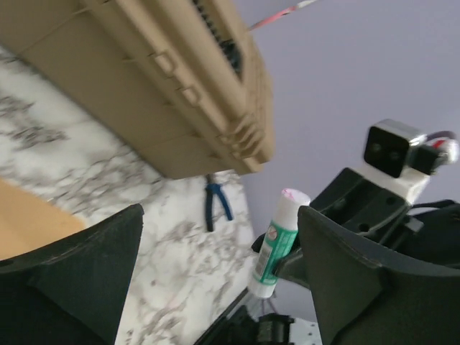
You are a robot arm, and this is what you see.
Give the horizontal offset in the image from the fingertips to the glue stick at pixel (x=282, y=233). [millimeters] Right by 38 mm
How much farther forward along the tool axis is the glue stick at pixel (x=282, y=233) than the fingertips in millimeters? Approx. 6 mm
